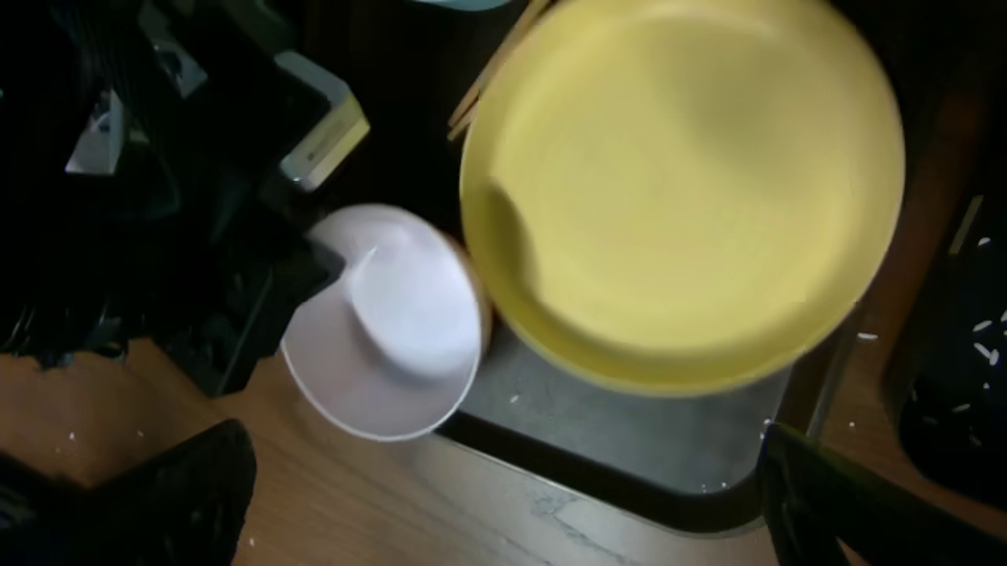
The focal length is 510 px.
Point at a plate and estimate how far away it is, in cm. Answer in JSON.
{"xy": [685, 181], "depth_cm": 23.8}
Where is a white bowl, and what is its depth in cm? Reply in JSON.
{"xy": [386, 321], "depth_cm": 30.6}
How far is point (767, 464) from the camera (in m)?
0.093
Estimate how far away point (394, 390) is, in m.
0.299
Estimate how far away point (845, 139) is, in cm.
21.1
